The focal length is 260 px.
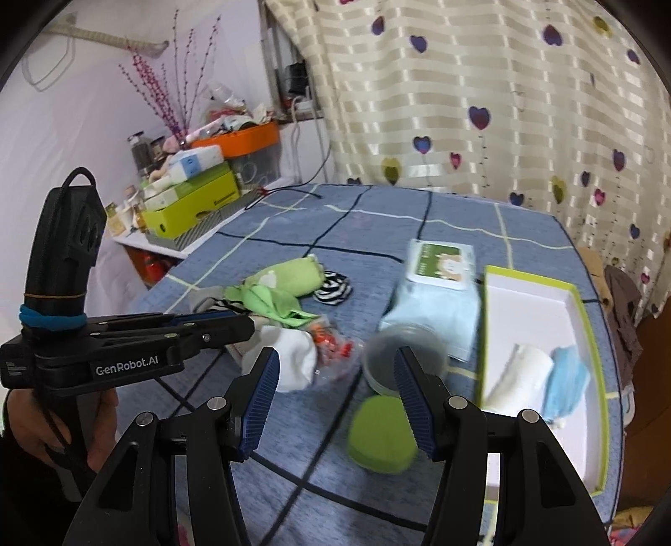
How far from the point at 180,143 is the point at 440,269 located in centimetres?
100.5

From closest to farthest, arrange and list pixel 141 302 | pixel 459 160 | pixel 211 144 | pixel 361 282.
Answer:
pixel 361 282
pixel 141 302
pixel 459 160
pixel 211 144

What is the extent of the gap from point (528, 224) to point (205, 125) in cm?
96.6

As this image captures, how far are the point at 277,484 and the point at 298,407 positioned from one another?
0.081 metres

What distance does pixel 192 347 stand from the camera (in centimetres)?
12.5

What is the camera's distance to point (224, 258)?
0.458 m

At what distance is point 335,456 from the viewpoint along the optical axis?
18.9 centimetres

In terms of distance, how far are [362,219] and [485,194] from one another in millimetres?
395

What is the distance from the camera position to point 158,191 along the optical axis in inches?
21.26

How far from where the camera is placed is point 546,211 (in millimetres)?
514

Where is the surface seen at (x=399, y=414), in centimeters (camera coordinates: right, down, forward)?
(4.5, 8.9, 15.8)

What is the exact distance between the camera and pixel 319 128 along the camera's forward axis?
707 mm

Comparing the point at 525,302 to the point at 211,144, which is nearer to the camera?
the point at 525,302

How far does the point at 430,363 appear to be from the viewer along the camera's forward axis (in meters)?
0.190

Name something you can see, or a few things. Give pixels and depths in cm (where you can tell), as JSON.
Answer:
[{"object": "white roll", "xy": [520, 374], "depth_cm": 18.7}, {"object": "blue mask", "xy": [566, 382]}, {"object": "clear lidded tub", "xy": [381, 355]}, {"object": "green-rimmed tray", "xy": [587, 336]}, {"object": "wipes pack", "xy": [436, 294], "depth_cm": 23.0}]

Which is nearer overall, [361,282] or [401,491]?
[401,491]

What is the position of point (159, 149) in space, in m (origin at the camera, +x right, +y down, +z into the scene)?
(-0.788, -0.611, 0.845)

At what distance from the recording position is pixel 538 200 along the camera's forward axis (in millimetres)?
509
